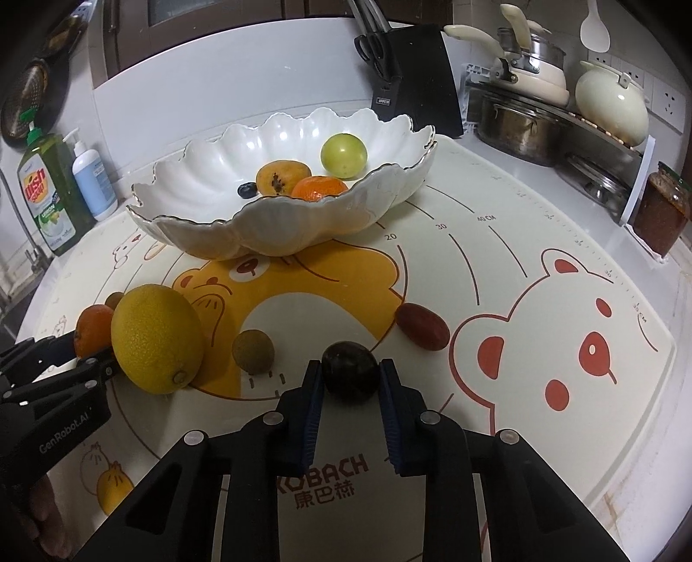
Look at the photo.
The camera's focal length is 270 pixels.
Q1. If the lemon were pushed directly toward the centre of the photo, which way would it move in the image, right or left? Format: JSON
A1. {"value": "right"}

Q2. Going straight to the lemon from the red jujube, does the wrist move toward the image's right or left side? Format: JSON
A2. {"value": "left"}

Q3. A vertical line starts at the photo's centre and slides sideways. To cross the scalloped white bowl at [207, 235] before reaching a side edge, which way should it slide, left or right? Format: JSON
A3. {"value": "left"}

